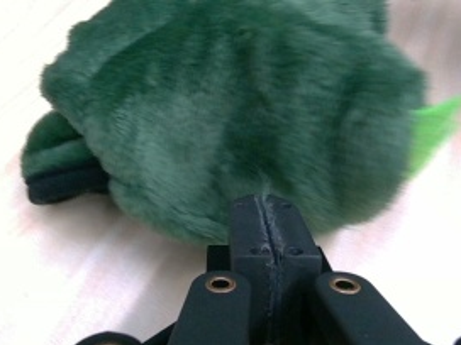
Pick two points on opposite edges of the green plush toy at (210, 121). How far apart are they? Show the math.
True span ~ 13.2 cm
Edges: (38, 121), (451, 121)
Span in the image = 451 - 38 = 413 px
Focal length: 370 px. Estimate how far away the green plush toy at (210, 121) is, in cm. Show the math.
Distance = focal length * true span / span in the image = 370 * 13.2 / 413 = 11.8 cm
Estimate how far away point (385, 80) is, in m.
0.093
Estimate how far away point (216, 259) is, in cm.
8.6
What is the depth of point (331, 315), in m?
0.064
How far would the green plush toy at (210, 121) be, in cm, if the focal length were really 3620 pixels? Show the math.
Distance = focal length * true span / span in the image = 3620 * 13.2 / 413 = 115.7 cm
